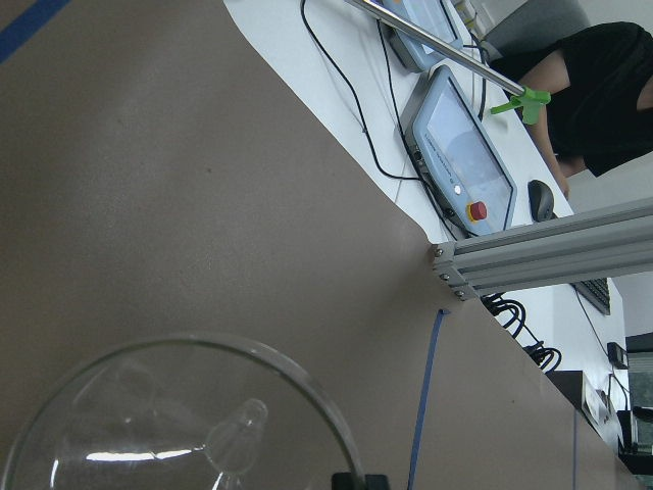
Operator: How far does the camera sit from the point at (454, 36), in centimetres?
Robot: approx. 82.4 centimetres
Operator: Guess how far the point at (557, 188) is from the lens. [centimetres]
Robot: approx. 129.2 centimetres
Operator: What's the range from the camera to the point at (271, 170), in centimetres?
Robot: approx. 33.9 centimetres
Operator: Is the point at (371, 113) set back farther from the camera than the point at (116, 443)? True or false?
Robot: true
